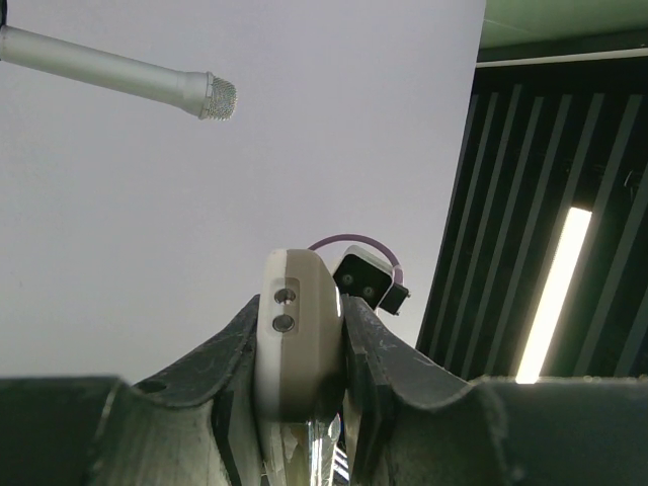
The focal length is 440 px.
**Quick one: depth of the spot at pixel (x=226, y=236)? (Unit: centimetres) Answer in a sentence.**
The estimated depth of the spot at pixel (x=226, y=236) from the camera is 80.0 cm.

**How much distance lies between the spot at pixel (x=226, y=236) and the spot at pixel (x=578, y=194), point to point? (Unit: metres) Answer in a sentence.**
As the crow flies, the spot at pixel (x=226, y=236) to the spot at pixel (x=578, y=194) is 2.112 m.

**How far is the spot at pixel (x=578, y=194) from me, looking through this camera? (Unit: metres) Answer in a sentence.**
The spot at pixel (x=578, y=194) is at a depth of 2.266 m.

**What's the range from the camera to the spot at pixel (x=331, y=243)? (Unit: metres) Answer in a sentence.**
The camera is separated from the spot at pixel (x=331, y=243) by 0.882 m.

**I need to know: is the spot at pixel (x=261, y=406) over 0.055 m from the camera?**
Yep.

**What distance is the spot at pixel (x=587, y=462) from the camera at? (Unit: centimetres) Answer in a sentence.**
The spot at pixel (x=587, y=462) lies at roughly 3.0 cm from the camera.

